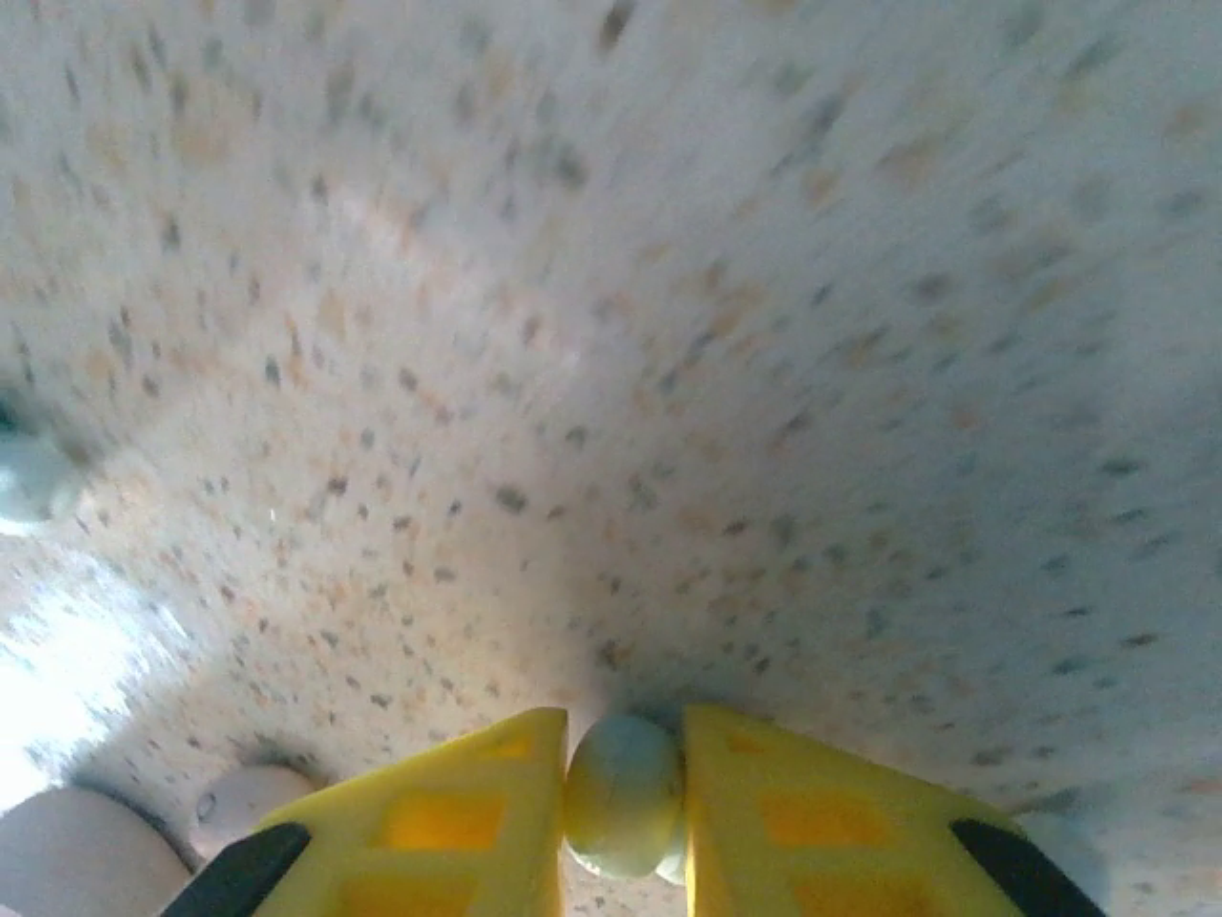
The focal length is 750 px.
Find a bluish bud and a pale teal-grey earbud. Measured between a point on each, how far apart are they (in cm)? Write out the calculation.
Bluish bud: pixel (27, 476), depth ≈ 9.5 cm
Pale teal-grey earbud: pixel (625, 795), depth ≈ 8.5 cm
Offset across the image ≈ 8.5 cm
Depth offset = 9.5 - 8.5 = 1.0 cm
Straight-line distance = sqrt(offset across the image^2 + depth offset^2) = sqrt(8.5^2 + 1.0^2) = 8.6 cm
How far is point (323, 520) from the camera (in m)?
0.095
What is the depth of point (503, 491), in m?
0.085
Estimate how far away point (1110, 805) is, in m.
0.084
